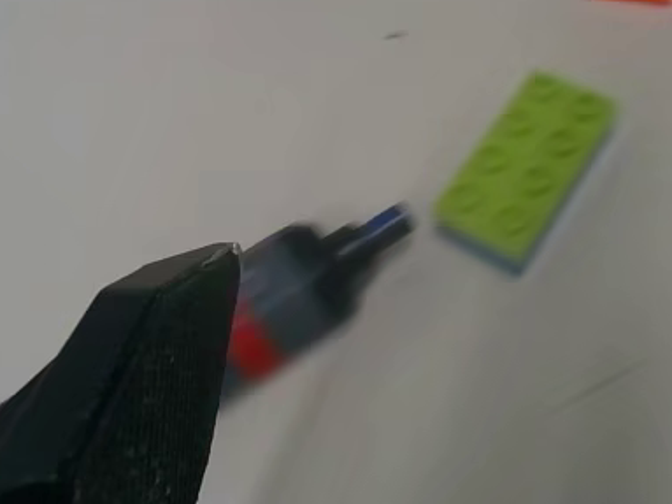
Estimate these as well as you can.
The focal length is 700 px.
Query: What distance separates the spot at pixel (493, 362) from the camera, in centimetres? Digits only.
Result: 20
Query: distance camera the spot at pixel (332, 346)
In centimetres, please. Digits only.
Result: 21
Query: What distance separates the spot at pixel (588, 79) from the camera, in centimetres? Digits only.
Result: 23
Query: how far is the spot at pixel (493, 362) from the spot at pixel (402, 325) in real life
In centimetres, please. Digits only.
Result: 3
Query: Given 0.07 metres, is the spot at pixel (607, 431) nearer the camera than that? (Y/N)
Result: N
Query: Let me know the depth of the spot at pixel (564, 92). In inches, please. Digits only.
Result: 9
